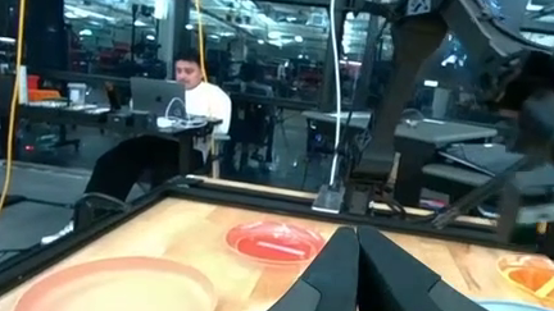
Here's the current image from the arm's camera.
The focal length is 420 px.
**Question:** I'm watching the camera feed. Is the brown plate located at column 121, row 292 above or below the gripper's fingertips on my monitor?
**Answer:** below

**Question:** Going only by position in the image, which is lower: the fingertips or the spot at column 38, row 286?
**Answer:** the spot at column 38, row 286

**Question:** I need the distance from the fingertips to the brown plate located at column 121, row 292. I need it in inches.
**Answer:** 17.5

